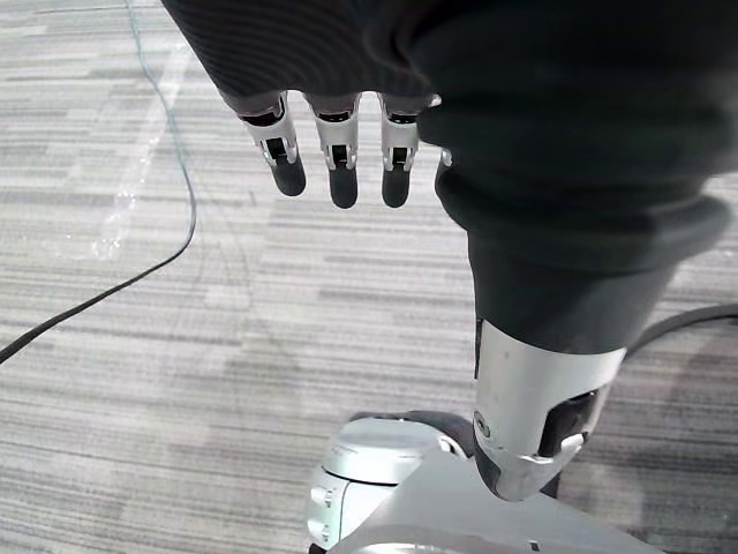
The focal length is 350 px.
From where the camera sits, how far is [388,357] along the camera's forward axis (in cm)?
60.9

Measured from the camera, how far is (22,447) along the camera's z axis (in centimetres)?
63.0

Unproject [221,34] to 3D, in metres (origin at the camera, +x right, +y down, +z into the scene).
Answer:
(-0.033, -0.053, 0.073)

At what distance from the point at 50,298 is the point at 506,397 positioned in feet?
3.055

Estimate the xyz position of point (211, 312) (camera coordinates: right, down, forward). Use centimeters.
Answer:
(-31.9, 4.7, 66.7)

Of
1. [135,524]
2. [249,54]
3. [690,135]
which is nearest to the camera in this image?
[690,135]

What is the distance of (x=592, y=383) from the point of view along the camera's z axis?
80mm

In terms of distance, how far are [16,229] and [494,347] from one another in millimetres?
1073

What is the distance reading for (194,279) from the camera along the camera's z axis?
2.256ft

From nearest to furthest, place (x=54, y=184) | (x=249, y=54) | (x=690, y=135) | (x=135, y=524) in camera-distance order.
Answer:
(x=690, y=135) → (x=249, y=54) → (x=135, y=524) → (x=54, y=184)

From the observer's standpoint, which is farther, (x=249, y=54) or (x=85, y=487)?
(x=85, y=487)

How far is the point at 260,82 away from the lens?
0.085 m

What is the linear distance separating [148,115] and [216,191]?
292 mm

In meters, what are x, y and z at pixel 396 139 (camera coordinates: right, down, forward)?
(0.008, -0.068, 0.159)

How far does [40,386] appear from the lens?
657 mm

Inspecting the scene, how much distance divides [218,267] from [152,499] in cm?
41.7

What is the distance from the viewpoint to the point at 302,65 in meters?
0.078

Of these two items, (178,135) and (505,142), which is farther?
(178,135)

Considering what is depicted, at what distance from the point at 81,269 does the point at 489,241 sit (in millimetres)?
905

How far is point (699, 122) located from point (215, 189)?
824 millimetres

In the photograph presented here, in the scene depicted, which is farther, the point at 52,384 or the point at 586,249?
the point at 52,384

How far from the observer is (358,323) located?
0.632m

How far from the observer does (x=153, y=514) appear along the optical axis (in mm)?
582
